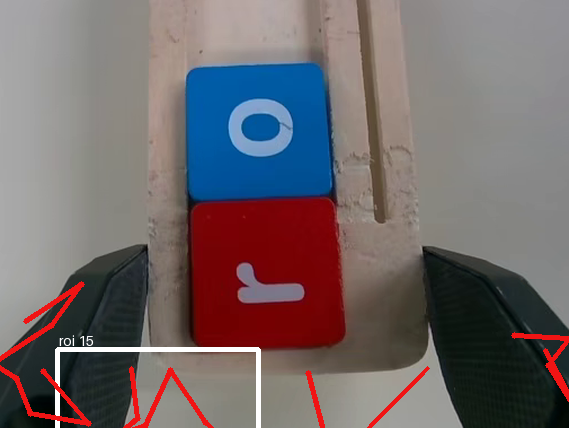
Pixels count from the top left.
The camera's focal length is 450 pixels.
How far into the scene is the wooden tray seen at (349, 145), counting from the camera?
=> 102 millimeters
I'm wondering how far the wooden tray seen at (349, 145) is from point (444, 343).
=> 47 millimeters
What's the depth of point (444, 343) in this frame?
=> 89 millimeters
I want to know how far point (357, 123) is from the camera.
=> 103 millimeters
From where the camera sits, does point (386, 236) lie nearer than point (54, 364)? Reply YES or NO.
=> NO
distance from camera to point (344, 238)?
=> 98 millimeters
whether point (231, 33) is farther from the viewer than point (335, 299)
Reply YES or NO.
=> YES
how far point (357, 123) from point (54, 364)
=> 78 millimeters
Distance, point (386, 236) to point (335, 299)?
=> 19 millimeters
